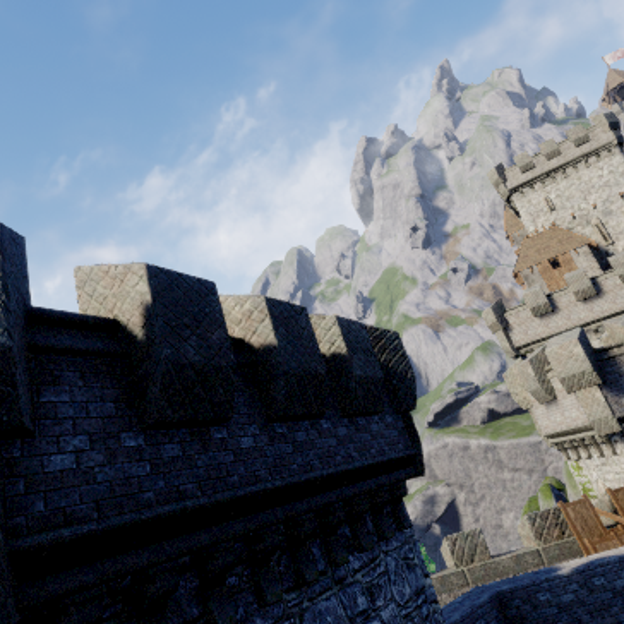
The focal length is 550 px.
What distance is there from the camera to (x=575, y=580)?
17.3 meters

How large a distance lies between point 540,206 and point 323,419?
52680mm

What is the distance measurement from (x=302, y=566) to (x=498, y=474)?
77667mm

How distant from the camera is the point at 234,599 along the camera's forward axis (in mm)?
6907

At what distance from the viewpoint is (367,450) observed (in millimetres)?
10694

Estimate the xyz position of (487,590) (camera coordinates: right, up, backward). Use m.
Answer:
(4.78, -7.76, -17.31)

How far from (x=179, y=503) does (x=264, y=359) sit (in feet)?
9.03

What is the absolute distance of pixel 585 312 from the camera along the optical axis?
137 ft

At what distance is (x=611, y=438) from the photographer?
924 inches

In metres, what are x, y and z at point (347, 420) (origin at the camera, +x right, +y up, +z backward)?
(0.55, -1.92, -10.42)

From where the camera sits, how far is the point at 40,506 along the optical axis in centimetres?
455

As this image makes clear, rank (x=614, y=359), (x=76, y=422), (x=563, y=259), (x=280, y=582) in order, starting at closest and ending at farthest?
1. (x=76, y=422)
2. (x=280, y=582)
3. (x=614, y=359)
4. (x=563, y=259)

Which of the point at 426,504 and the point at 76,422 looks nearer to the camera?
the point at 76,422

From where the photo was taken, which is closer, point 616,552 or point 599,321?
point 616,552

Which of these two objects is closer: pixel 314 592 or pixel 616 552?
pixel 314 592

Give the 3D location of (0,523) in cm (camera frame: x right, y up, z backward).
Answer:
(-238, -160, -408)

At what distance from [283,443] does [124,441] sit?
3090 millimetres

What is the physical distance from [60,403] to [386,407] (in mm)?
8389

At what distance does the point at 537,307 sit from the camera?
42.9 metres

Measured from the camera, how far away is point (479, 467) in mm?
82048

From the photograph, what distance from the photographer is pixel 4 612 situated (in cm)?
402

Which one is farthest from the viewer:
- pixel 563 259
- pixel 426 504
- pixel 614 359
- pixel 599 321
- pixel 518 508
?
pixel 426 504

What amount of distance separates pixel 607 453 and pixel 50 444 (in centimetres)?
2404
